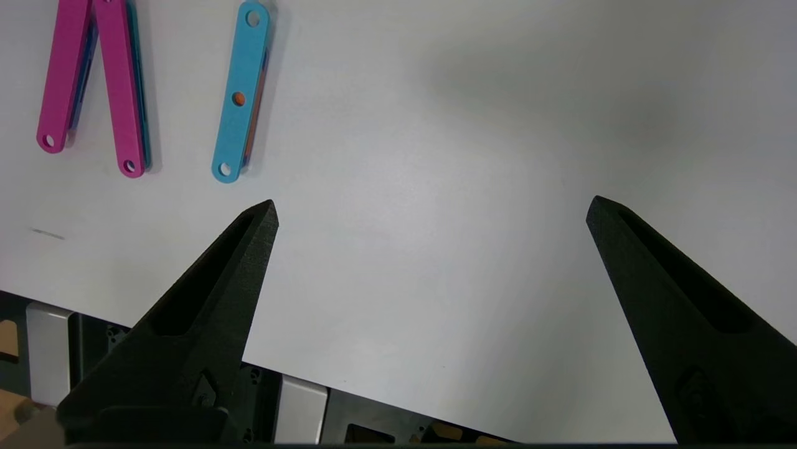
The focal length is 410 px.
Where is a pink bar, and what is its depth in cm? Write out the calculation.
Location: (56, 92)
Edge pixels: (47, 72), (78, 77)
Apparent size = sqrt((78 - 47)^2 + (77 - 72)^2) = 31 px
Physical size ≈ 2.2 cm
Distance from the camera = focal length * physical size / apparent size = 410 * 2.2 / 31 = 29.1 cm
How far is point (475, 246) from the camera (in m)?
0.286
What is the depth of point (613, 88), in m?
0.240
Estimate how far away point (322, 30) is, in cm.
25.6
